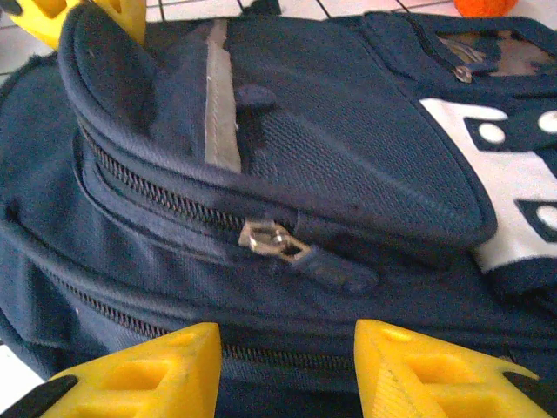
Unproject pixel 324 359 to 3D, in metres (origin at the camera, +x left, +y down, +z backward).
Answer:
(-0.015, 0.047, -0.109)

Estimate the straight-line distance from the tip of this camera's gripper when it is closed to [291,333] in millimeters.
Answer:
12

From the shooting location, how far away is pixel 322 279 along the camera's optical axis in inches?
4.25

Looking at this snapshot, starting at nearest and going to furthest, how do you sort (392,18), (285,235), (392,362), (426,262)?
(392,362) < (285,235) < (426,262) < (392,18)

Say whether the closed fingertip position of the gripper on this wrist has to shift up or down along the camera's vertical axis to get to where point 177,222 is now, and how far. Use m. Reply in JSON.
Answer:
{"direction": "up", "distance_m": 0.032}

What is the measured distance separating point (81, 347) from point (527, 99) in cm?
26.7

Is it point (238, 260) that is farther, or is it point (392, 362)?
point (238, 260)

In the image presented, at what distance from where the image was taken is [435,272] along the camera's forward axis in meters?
0.125

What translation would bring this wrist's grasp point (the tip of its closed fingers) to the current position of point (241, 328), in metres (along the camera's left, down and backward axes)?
(0.013, 0.000, -0.010)

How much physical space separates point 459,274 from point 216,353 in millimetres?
97

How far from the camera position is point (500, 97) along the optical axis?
206 mm

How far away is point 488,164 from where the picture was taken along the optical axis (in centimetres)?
17.1

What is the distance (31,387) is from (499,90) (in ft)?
1.096

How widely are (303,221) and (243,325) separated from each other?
36 millimetres

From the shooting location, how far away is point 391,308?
0.377 feet

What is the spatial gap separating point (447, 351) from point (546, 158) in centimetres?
15.9

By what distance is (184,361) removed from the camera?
6.9cm

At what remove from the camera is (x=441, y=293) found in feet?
0.405

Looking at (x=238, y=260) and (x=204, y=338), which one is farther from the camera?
(x=238, y=260)

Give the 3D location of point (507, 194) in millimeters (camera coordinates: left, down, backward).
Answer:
(-106, -8, -157)

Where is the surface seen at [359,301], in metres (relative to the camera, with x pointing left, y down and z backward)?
(-0.027, 0.029, -0.113)

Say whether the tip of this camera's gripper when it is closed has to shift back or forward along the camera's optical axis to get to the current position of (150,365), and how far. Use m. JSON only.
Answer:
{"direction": "back", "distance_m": 0.022}

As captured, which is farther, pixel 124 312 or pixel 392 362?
pixel 124 312

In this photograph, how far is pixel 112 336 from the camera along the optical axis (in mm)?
107

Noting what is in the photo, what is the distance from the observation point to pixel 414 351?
0.071 metres

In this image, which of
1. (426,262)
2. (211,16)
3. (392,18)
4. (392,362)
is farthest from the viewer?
(211,16)
